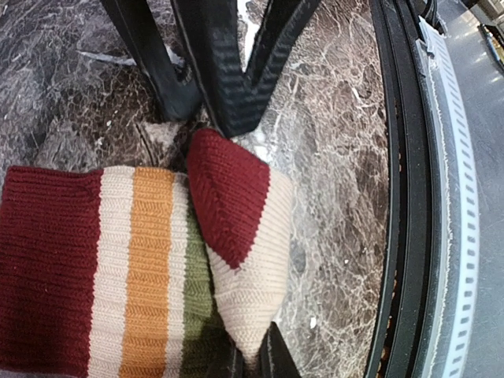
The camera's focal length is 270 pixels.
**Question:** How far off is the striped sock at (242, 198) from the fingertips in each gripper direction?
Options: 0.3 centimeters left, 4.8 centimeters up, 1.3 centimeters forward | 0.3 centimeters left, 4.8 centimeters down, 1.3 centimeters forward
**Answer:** 0.3 centimeters left, 4.8 centimeters up, 1.3 centimeters forward

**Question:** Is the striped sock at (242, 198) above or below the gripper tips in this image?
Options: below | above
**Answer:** above

